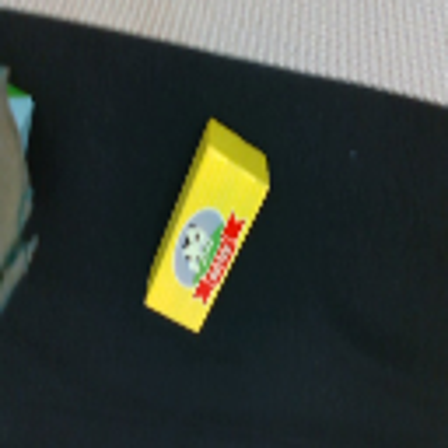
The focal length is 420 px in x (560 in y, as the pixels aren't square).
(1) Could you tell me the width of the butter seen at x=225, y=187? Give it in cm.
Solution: Best guess: 4 cm.
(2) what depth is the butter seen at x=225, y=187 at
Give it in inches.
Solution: Somewhere near 8 in.
